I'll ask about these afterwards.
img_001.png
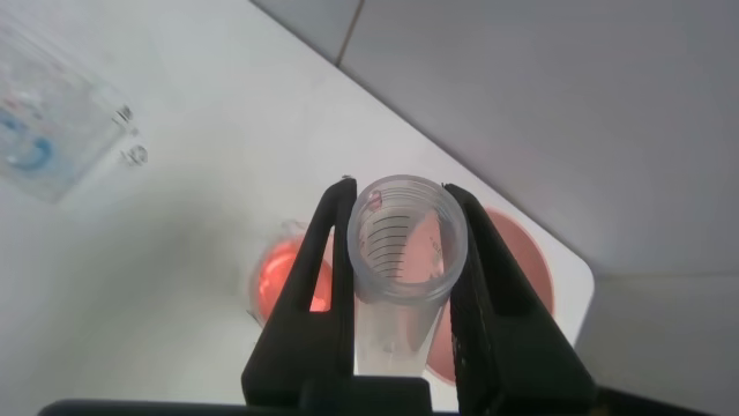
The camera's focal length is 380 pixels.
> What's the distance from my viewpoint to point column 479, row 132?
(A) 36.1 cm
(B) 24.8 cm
A
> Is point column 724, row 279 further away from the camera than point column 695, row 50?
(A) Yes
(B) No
A
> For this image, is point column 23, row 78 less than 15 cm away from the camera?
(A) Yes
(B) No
B
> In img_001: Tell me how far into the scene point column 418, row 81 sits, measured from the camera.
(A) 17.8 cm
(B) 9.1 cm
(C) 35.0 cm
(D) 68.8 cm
C
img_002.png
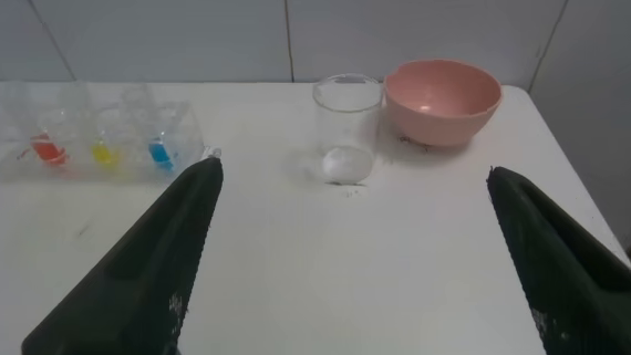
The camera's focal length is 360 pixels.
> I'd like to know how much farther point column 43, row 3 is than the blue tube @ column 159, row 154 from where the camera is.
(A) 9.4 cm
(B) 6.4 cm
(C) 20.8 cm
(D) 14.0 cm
D
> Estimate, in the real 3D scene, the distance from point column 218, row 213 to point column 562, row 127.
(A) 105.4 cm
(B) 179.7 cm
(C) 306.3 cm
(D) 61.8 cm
D
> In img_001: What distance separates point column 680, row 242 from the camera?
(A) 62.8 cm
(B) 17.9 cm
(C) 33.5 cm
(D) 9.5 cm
C
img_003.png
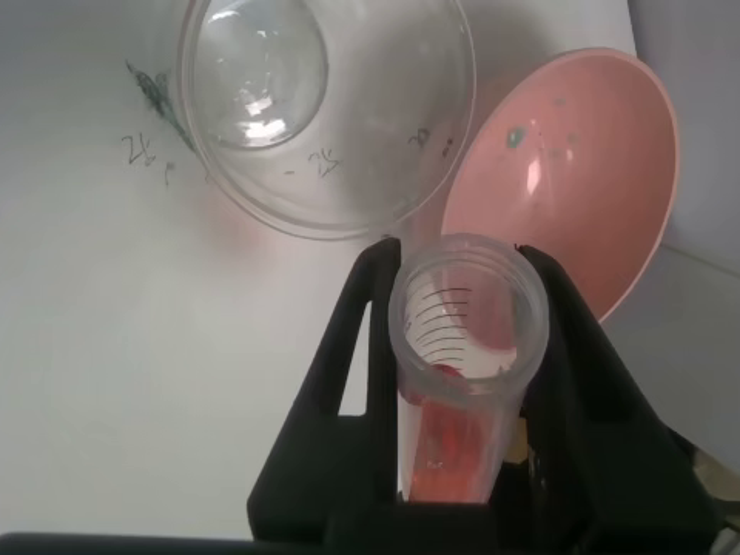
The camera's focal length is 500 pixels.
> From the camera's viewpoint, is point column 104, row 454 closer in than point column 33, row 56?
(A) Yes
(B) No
B
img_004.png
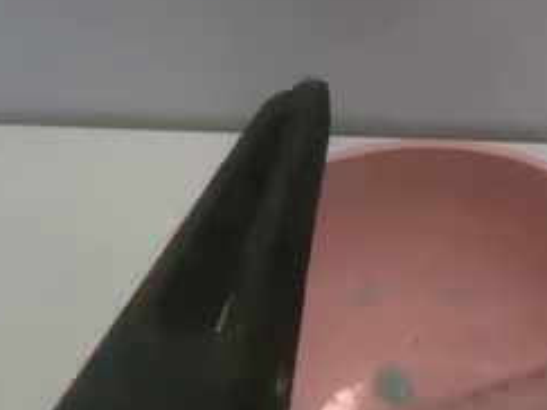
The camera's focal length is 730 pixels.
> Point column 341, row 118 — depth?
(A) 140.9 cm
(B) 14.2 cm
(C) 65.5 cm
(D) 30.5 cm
D
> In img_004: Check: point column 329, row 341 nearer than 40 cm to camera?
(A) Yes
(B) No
A
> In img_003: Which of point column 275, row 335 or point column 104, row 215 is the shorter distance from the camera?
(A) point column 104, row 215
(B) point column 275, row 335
A
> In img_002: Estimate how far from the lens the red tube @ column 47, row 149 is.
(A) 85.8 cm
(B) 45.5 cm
B
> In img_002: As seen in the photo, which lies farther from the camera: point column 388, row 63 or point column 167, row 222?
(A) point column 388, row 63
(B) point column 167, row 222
A
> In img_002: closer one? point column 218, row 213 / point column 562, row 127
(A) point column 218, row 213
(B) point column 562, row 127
A
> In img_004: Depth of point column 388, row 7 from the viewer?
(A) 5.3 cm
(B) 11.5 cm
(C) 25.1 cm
C
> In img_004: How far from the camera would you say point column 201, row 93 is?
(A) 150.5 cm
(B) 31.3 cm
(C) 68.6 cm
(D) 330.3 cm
B
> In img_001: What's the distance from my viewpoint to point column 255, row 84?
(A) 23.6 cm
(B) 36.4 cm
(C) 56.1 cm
B
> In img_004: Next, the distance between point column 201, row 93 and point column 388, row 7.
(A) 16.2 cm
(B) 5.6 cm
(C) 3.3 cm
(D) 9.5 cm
D
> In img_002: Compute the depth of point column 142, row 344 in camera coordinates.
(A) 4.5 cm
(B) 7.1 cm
B
